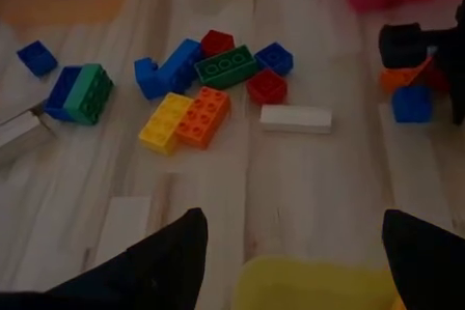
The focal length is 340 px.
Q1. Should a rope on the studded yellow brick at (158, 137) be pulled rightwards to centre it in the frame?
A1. yes

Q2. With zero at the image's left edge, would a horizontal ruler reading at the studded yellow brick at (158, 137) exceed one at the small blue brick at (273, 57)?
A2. no

